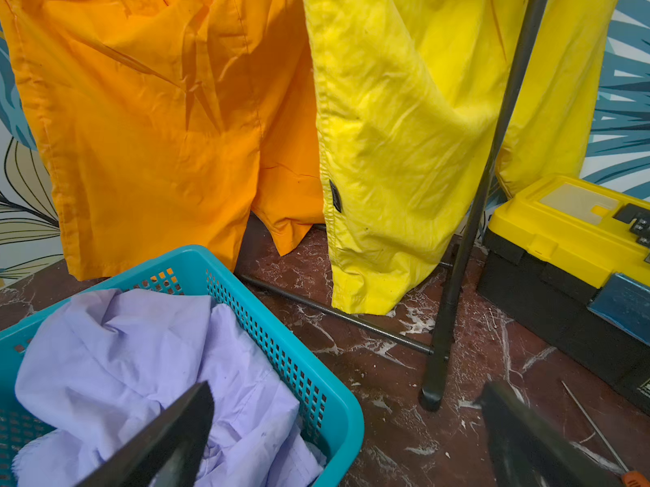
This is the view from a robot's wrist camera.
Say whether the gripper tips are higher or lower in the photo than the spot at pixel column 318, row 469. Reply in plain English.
In the photo, the gripper tips appear higher than the spot at pixel column 318, row 469.
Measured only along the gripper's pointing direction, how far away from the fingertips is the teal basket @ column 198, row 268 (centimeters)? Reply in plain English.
The axial distance from the jaws to the teal basket @ column 198, row 268 is 28.1cm.
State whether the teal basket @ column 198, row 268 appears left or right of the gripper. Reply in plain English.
To center on the teal basket @ column 198, row 268, the arm must translate left.
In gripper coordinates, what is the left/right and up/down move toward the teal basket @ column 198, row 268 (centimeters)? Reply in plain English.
To center the teal basket @ column 198, row 268 on the tool axis, the gripper moves 21.9cm to the left and 12.8cm down.
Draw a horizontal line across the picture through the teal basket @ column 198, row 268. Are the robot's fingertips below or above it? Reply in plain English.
In the picture, the robot's fingertips are below the teal basket @ column 198, row 268.
